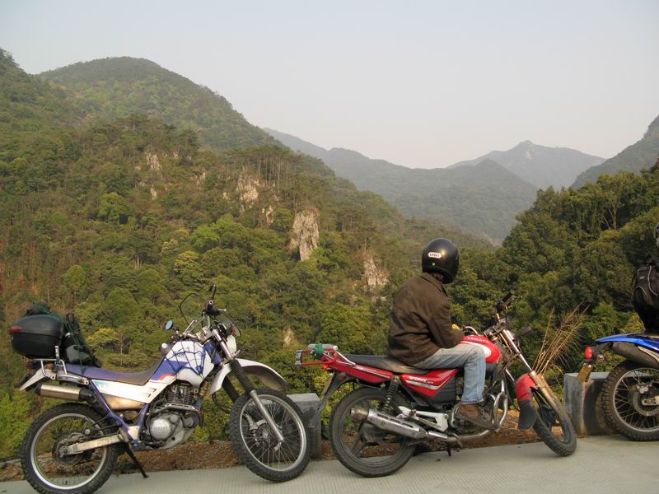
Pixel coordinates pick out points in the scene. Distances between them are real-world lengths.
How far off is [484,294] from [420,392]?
109 feet

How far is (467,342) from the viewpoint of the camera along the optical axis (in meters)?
3.61

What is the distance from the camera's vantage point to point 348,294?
61.4 m

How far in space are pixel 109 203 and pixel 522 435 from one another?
246 feet

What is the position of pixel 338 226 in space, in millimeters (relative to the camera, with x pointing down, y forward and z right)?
(-2797, 74625, 1152)

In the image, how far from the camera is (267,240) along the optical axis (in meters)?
68.1

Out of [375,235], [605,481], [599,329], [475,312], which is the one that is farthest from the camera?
[375,235]

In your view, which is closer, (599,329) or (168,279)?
(599,329)

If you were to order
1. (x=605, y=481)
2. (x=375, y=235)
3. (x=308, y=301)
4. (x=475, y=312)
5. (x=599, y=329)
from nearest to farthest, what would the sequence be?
(x=605, y=481) < (x=599, y=329) < (x=475, y=312) < (x=308, y=301) < (x=375, y=235)

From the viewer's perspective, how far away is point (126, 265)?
58.9 metres

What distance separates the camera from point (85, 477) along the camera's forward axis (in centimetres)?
333

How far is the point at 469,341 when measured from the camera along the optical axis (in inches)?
145

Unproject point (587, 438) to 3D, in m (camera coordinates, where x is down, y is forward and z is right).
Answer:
(1.42, 4.14, 1.91)

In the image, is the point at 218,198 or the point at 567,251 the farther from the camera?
the point at 218,198

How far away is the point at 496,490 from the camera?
10.4 feet

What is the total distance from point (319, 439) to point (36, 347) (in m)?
1.87

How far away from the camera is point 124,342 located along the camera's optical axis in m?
45.8

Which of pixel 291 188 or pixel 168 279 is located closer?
pixel 168 279

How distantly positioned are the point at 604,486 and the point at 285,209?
7144 centimetres

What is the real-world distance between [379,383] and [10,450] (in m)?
25.4

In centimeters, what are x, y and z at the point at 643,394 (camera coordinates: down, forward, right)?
(105, 398, 223)

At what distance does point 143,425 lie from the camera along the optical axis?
339cm

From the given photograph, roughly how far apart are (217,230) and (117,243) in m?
11.8
